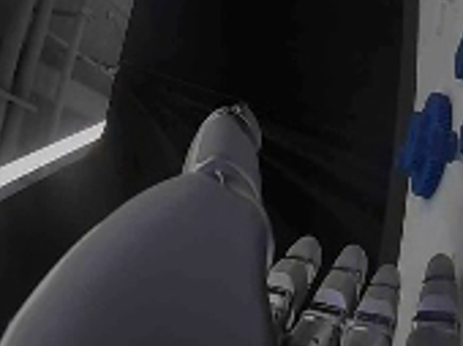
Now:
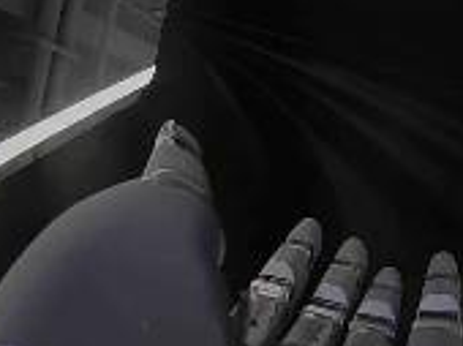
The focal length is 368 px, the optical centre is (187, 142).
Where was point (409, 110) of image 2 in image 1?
[349, 166]
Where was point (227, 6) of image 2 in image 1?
[175, 66]
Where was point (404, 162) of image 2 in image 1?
[343, 216]
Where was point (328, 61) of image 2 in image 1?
[270, 120]
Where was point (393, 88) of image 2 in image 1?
[333, 145]
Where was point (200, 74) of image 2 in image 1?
[147, 132]
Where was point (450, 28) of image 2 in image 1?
[389, 87]
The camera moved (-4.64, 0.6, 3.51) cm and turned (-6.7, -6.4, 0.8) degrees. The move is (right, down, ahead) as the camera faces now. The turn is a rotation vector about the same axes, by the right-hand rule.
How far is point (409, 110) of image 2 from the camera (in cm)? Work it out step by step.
Same point in image 1: (349, 166)
Lens distortion: too large to triangulate
Depth by eye: about 102.9 cm
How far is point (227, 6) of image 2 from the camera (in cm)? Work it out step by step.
Same point in image 1: (175, 66)
Lens distortion: too large to triangulate
Depth by eye: about 141.3 cm
